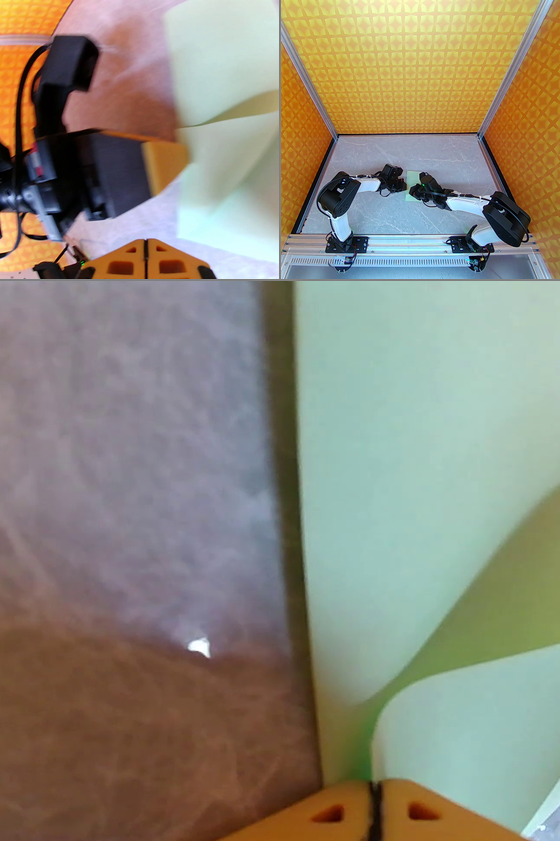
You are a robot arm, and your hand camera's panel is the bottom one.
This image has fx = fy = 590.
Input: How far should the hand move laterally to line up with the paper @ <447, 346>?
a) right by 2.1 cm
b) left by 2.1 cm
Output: a
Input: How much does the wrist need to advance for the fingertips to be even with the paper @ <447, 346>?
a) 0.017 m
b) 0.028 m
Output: b
